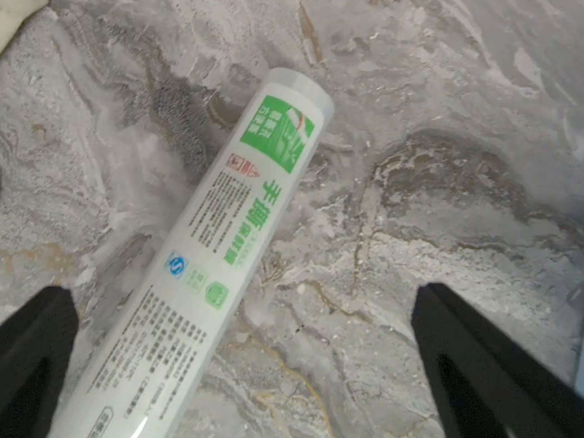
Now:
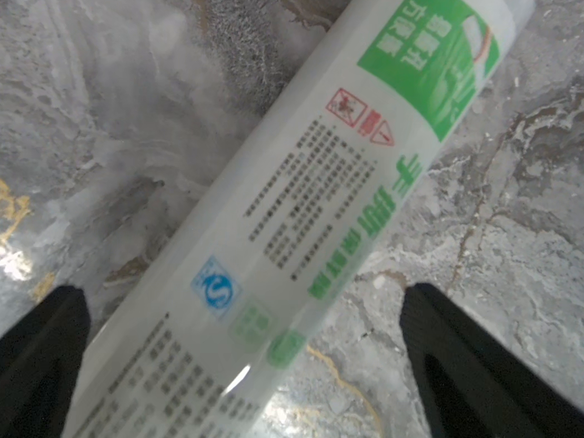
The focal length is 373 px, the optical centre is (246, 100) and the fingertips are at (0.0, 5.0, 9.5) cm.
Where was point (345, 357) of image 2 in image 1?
[286, 349]
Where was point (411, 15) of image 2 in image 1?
[262, 113]
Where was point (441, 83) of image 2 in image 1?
[280, 142]
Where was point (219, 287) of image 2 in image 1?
[177, 263]
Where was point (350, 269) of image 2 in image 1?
[248, 248]
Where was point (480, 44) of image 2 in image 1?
[298, 121]
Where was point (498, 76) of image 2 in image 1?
[353, 142]
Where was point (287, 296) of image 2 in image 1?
[212, 261]
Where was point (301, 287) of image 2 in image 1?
[219, 256]
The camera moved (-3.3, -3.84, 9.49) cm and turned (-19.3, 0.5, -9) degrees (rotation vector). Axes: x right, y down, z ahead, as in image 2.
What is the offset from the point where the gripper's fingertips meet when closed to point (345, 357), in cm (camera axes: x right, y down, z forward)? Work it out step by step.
In image 1: (286, 349)
Lens distortion: small
With the camera's turn undone = (286, 349) rotated by (19.3, -0.5, 9) degrees = (252, 199)
Disparity in y = 199 - 357 = -158 px
Pixels from centre = 199 - 100 = 99 px
Depth = (focal length × move down - pixels from centre × move ahead) / disparity = (373 × (-3.84) - 99 × 9.49) / (-158) = (-1432.32 - 939.51) / (-158) = -2371.83 / (-158) = 15.0 cm
Right of the camera ≈ 4.0 cm
Down from the camera ≈ 9.7 cm
From the fingertips = (right, down, depth) - fingertips = (4.0, 9.7, 15.0) - (0.0, 5.0, 9.5) = (4.0, 4.7, 5.5) cm
Between the fingers? no
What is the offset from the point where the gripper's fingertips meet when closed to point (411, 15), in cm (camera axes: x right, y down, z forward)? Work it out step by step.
In image 1: (262, 113)
Lens distortion: small
With the camera's turn undone = (262, 113) rotated by (19.3, -0.5, 9) degrees = (267, -13)
Disparity in x = 267 - 411 = -144 px
Pixels from centre = 267 - 246 = 21 px
Depth = (focal length × move right - pixels from centre × move ahead) / disparity = (373 × (-3.3) - 21 × 9.49) / (-144) = (-1230.9 - 199.29) / (-144) = -1430.19 / (-144) = 9.9 cm
Right of the camera ≈ 4.4 cm
Down from the camera ≈ -2.1 cm
From the fingertips = (right, down, depth) - fingertips = (4.4, -2.1, 9.9) - (0.0, 5.0, 9.5) = (4.4, -7.1, 0.4) cm
Between the fingers? no
